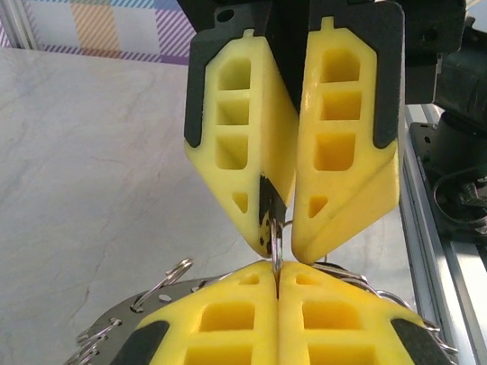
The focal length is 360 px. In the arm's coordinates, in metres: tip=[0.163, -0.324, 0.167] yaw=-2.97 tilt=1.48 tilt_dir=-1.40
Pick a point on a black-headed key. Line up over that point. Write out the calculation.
Black-headed key: at (269, 195)
Where the gripper would land: below the picture
Gap right in the picture ~ -0.003 m
Gap up in the picture ~ 0.020 m
Picture right, in the arm's axes = (cos(yaw), sin(yaw)) = (cos(-2.97), sin(-2.97)) = (-0.985, -0.171)
Picture up, in the arm's axes = (-sin(yaw), cos(yaw)) = (0.171, -0.985)
Move = gap right * picture right + gap up * picture up = -0.003 * (-0.985, -0.171) + 0.020 * (0.171, -0.985) = (0.006, -0.019) m
Goal = tip + move = (0.163, -0.324) + (0.006, -0.019) = (0.169, -0.343) m
Length of the move = sqrt(0.006**2 + (-0.019)**2) = 0.01992 m
Lined up already (within 0.02 m)? 0.01992 < 0.02, so yes
